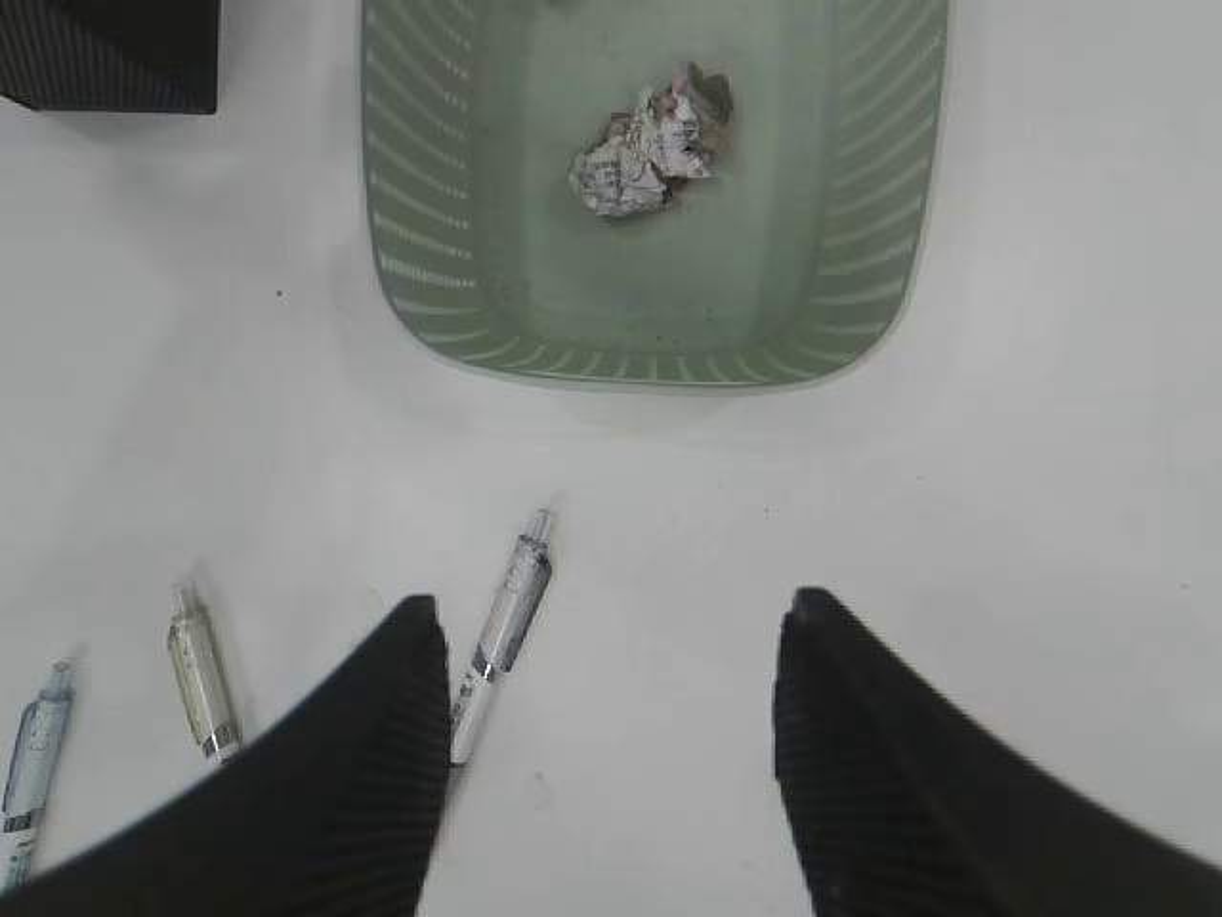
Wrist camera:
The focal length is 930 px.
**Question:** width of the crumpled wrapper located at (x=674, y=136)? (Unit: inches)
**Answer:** 1.2

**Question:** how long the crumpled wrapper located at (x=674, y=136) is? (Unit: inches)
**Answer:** 2.5

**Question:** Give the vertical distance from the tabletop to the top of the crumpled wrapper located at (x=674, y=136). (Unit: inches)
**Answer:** 1.2

